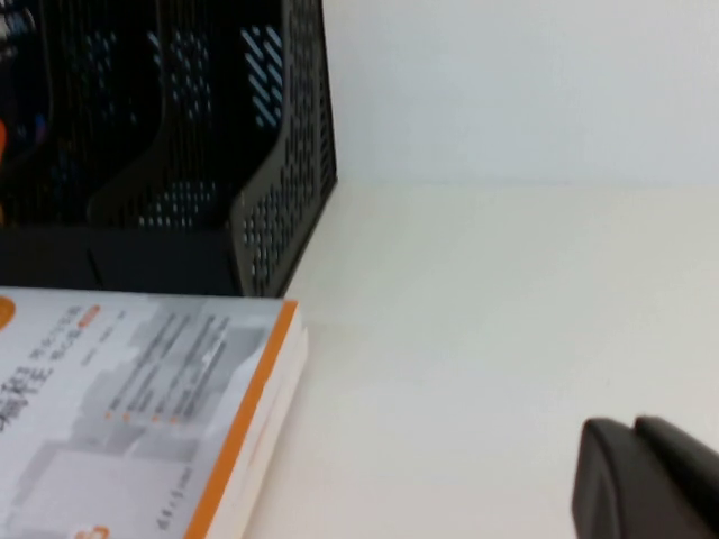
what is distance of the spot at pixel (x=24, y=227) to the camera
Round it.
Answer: 0.38 m.
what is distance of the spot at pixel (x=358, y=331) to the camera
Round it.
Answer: 0.43 m.
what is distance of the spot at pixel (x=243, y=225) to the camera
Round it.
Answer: 0.38 m.
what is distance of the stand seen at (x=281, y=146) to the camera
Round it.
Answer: 0.44 m.
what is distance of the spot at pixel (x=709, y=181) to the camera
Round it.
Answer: 0.58 m.
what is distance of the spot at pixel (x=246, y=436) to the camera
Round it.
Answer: 0.30 m.
